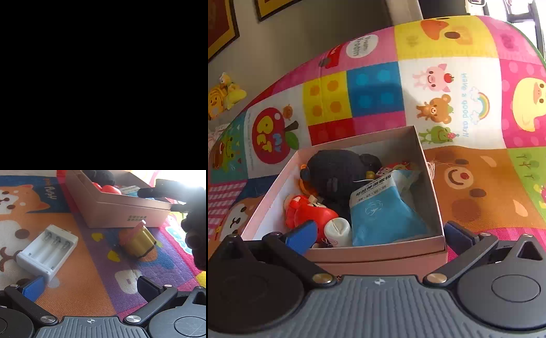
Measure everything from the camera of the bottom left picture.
The white battery charger at x=47, y=252 appears at a camera distance of 0.17 meters.
In the depth comparison of point x=75, y=257 and point x=71, y=204, the closer one is point x=75, y=257.
The distance separating the white battery charger at x=47, y=252 and point x=45, y=294 is roughly 0.05 meters.
The estimated depth of point x=98, y=288 from the camera is 0.17 meters.
